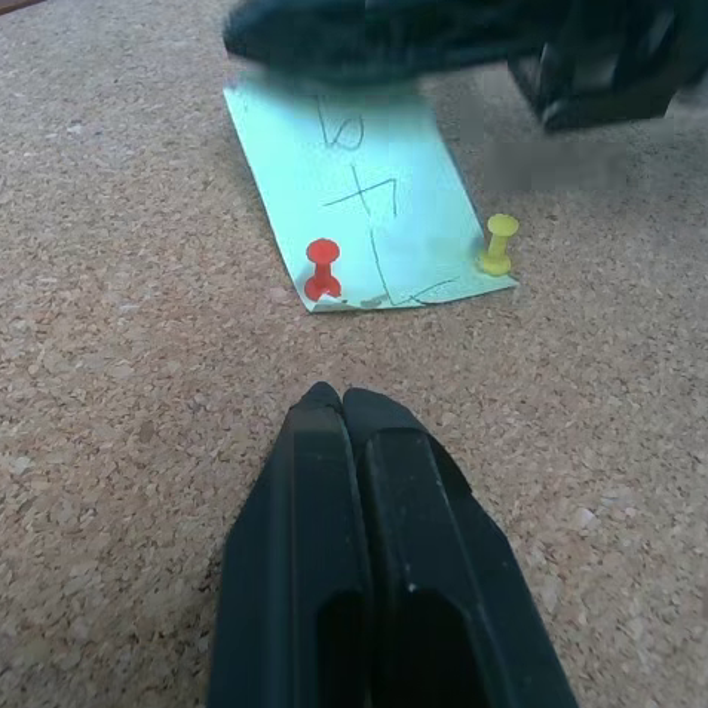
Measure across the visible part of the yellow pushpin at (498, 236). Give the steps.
Real size ~ 1.4 cm
Opposite edges: (492, 275), (503, 214)
Size in pixels = sqrt((503 - 492)**2 + (275 - 214)**2) = 62 px
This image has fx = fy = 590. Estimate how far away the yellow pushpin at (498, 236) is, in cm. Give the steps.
Depth = focal length * real size / size in pixels = 590 * 1.4 / 62 = 13.3 cm
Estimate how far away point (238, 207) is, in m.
0.15
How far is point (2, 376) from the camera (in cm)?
10.8
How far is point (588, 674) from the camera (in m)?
0.08
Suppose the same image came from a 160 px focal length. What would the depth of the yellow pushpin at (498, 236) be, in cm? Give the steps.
Depth = focal length * real size / size in pixels = 160 * 1.4 / 62 = 3.6 cm
